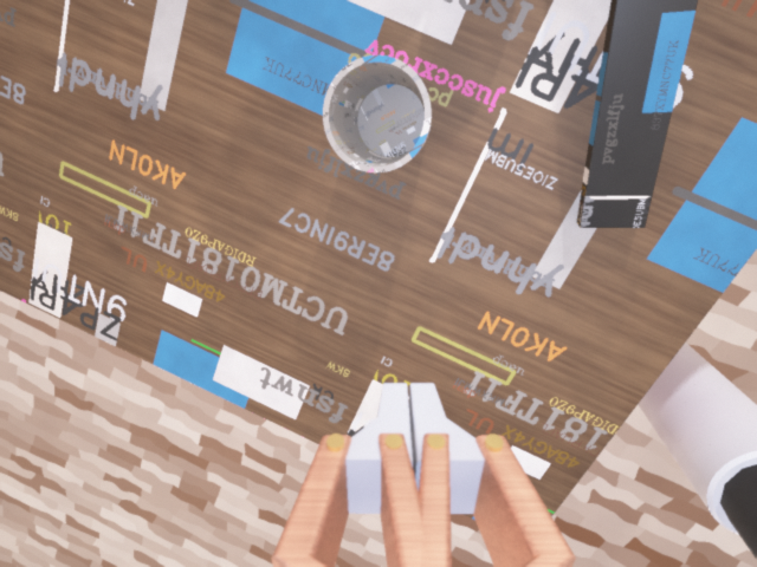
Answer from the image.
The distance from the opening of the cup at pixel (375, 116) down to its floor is 61 mm.
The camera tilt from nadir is 20°.
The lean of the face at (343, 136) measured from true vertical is 4°.
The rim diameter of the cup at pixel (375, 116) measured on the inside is 61 mm.
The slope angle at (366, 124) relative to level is 0°.
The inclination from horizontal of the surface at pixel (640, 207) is 10°.
